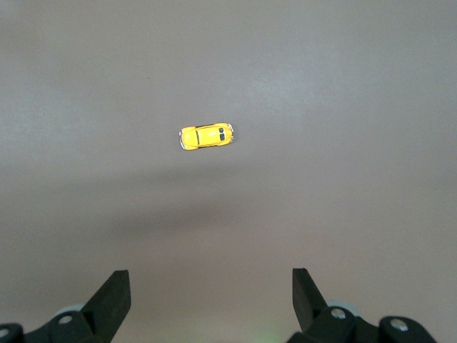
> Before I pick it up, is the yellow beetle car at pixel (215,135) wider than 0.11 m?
no
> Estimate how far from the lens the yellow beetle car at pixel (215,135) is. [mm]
~559 mm
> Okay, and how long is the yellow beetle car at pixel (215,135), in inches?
~4 in
